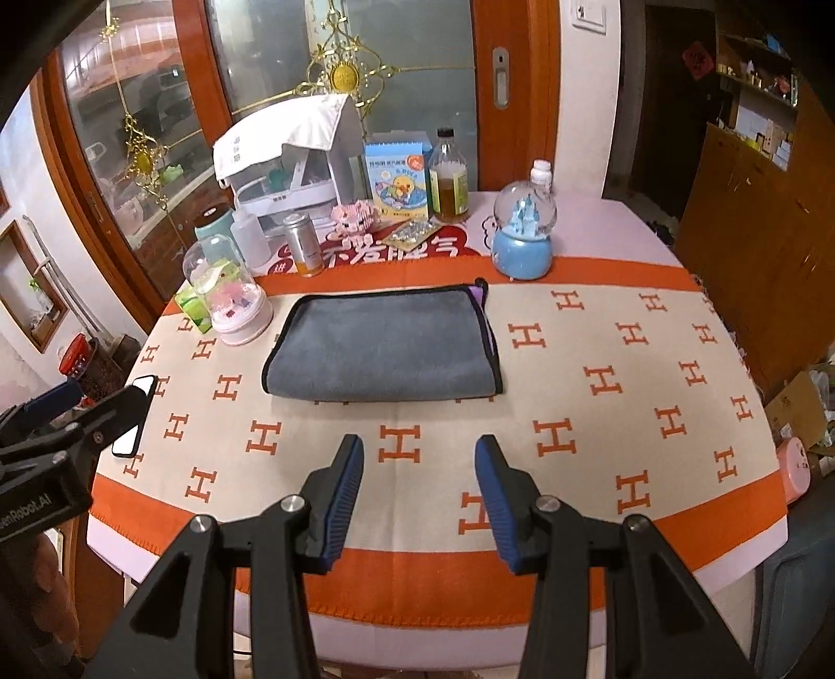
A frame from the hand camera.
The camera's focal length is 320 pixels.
the grey towel located at (427, 342) max extent (cm) = 30.0
closer one (the metal canister located at (300, 230), the grey towel located at (427, 342)) = grey towel
direct distance the metal canister located at (300, 230)–the white appliance located at (285, 159) (cm) = 21.4
